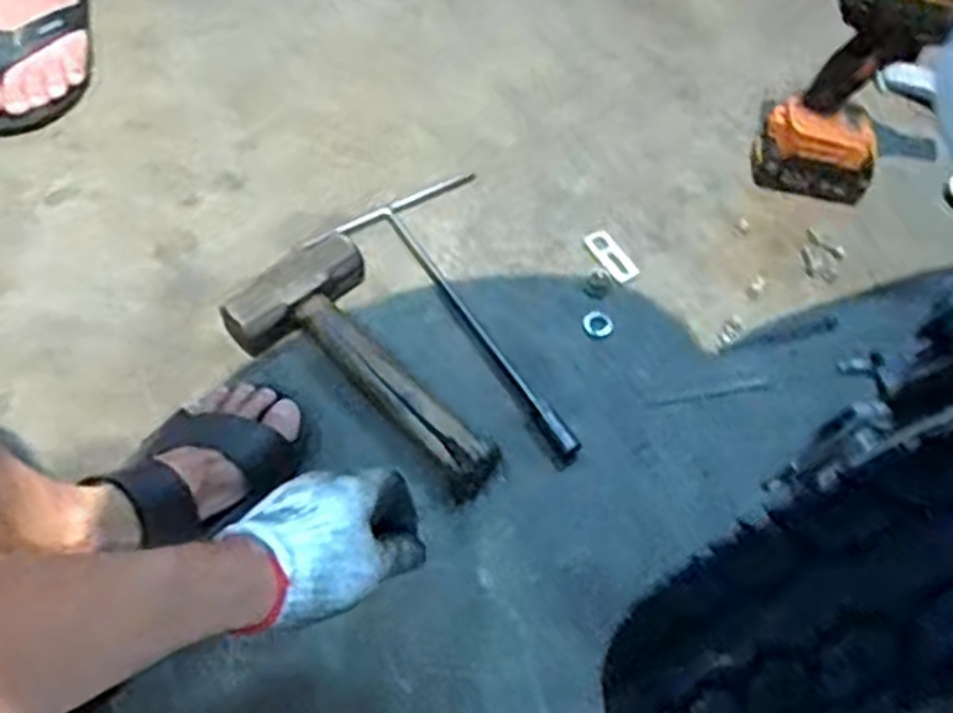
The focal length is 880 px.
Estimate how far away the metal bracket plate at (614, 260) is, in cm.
82.8
